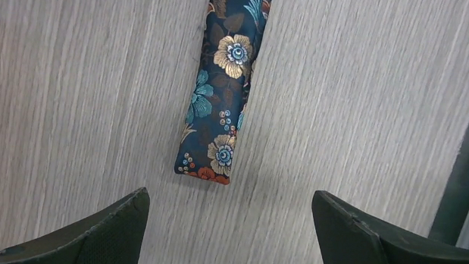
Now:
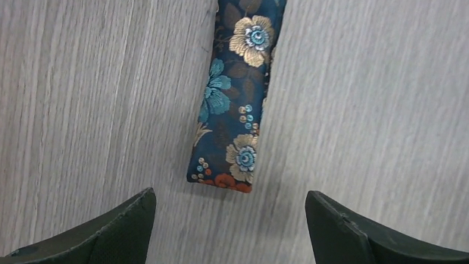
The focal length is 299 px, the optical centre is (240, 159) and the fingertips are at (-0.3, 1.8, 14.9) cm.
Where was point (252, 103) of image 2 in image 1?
[231, 109]
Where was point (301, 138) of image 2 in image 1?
[277, 139]
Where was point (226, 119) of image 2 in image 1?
[208, 121]
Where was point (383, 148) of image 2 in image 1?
[348, 151]
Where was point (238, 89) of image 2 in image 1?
[219, 97]
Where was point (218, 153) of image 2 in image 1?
[201, 150]
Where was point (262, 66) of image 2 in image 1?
[240, 78]
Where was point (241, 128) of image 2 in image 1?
[221, 129]
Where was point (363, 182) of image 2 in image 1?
[329, 180]
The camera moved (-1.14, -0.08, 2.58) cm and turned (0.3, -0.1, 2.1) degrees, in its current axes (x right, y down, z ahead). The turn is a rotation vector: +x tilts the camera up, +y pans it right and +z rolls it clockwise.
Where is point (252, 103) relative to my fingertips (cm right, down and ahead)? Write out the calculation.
Match in image 1: (231, 109)
Lens distortion: small
Without the rotation = (231, 109) rotated by (-0.3, 0.1, -2.1) degrees = (230, 111)
Parallax in x = 230 - 252 = -22 px
Pixels from centre = 230 - 240 = -10 px
Depth = (focal length * move right - pixels from centre * move ahead) / parallax = (299 * (-1.14) - (-10) * 2.58) / (-22) = (-340.86 - (-25.8)) / (-22) = -315.06 / (-22) = 14.3 cm
Right of the camera = (x - centre x) * depth / focal length = (252 - 240) * 14.3 / 299 = 0.6 cm
Down from the camera = (y - centre y) * depth / focal length = (103 - 159) * 14.3 / 299 = -2.7 cm
Offset = (right, down, depth) - fingertips = (0.6, -2.7, 14.3) - (-0.3, 1.8, 14.9) = (0.9, -4.5, -0.6) cm
Between the fingers? no
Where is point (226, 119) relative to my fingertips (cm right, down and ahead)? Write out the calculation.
Match in image 1: (208, 121)
Lens distortion: small
Without the rotation = (208, 121) rotated by (-0.3, 0.1, -2.1) degrees = (207, 124)
Parallax in x = 207 - 226 = -19 px
Pixels from centre = 207 - 240 = -33 px
Depth = (focal length * move right - pixels from centre * move ahead) / parallax = (299 * (-1.14) - (-33) * 2.58) / (-19) = (-340.86 - (-85.14)) / (-19) = -255.72 / (-19) = 13.5 cm
Right of the camera = (x - centre x) * depth / focal length = (226 - 240) * 13.5 / 299 = -0.6 cm
Down from the camera = (y - centre y) * depth / focal length = (119 - 159) * 13.5 / 299 = -1.8 cm
Offset = (right, down, depth) - fingertips = (-0.6, -1.8, 13.5) - (-0.3, 1.8, 14.9) = (-0.3, -3.6, -1.4) cm
Between the fingers? no
